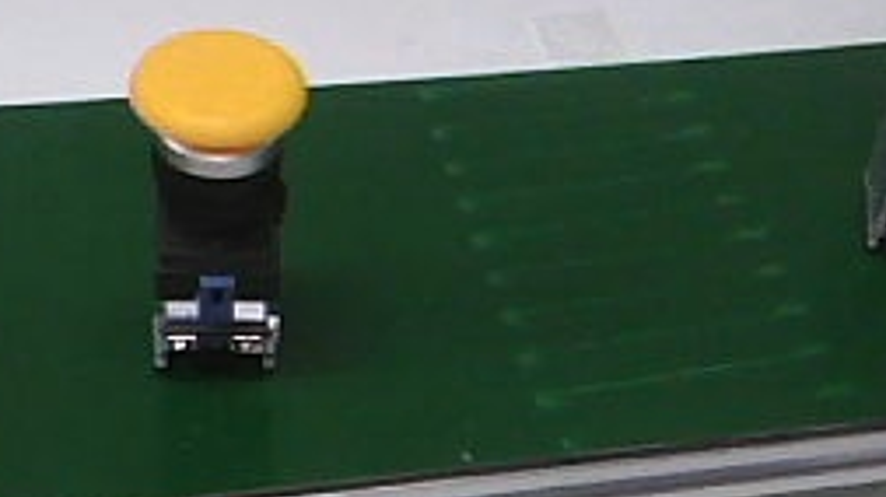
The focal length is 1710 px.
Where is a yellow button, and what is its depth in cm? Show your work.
Pixel: (218, 89)
Opposite edges: (131, 92), (306, 92)
Size in the image = 306 - 131 = 175 px
Actual size ≈ 3.8 cm
Distance = focal length × actual size / size in the image = 1710 × 3.8 / 175 = 37.1 cm
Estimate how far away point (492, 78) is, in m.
0.494
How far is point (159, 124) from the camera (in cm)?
37.1
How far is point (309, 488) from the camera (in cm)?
39.1
